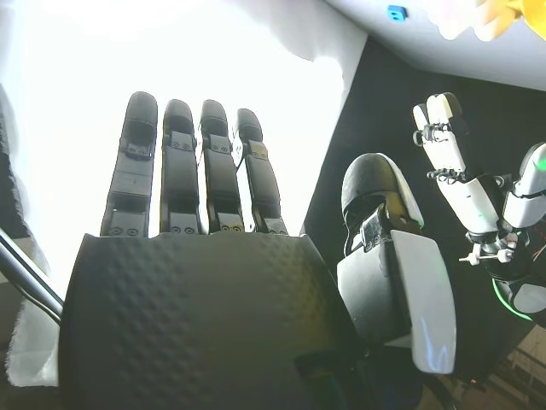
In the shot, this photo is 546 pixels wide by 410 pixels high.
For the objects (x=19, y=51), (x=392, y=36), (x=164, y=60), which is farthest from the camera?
(x=392, y=36)

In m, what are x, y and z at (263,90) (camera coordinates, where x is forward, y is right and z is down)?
(0.523, -0.022, -0.251)

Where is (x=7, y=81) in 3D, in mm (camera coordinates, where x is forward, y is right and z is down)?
(288, -306, -159)

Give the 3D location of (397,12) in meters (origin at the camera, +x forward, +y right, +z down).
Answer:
(0.455, 0.216, -0.363)

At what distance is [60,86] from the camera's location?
1.061 ft

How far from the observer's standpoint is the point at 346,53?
2.021 feet

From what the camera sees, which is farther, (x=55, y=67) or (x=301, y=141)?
(x=301, y=141)

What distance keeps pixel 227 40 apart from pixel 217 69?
0.160 feet

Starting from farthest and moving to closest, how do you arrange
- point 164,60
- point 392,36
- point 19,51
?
point 392,36, point 164,60, point 19,51

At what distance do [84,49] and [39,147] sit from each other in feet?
0.446

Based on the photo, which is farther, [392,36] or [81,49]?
[392,36]

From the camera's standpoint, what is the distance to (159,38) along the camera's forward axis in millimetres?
376

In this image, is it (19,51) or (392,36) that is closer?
(19,51)

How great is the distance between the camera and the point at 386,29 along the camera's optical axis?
0.561 m

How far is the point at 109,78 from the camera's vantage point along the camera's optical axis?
1.169ft

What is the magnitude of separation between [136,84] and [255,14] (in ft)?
0.770

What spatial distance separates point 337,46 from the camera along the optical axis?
591 mm

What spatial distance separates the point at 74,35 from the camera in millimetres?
312

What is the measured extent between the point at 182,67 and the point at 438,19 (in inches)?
14.83

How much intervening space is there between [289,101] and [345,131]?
0.739ft

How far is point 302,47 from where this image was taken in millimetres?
534

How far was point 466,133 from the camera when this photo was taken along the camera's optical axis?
1.137 ft

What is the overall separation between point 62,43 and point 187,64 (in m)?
0.164
